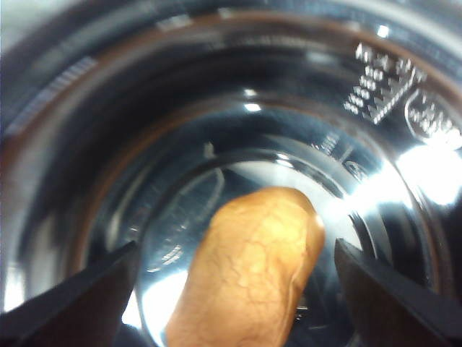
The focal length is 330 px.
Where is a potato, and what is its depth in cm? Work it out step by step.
Position in the image: (257, 253)
Edges: (195, 253), (299, 295)
Size in the image = sqrt((299 - 195)^2 + (295 - 253)^2) = 112 px
Actual size ≈ 4.3 cm
Distance from the camera = focal length * actual size / size in the image = 330 * 4.3 / 112 = 12.7 cm
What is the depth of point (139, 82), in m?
0.15
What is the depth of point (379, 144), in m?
0.15
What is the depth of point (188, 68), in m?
0.15
